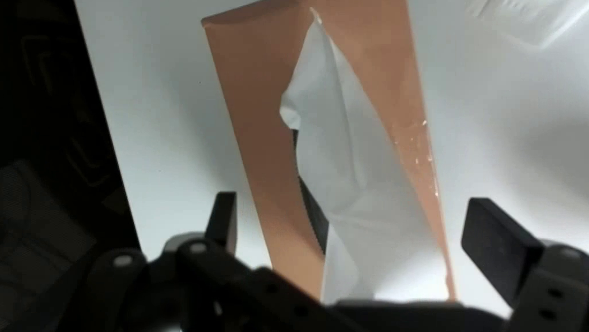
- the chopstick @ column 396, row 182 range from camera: can't see any chopstick
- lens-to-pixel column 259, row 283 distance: 9 cm
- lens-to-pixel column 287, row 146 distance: 26 cm
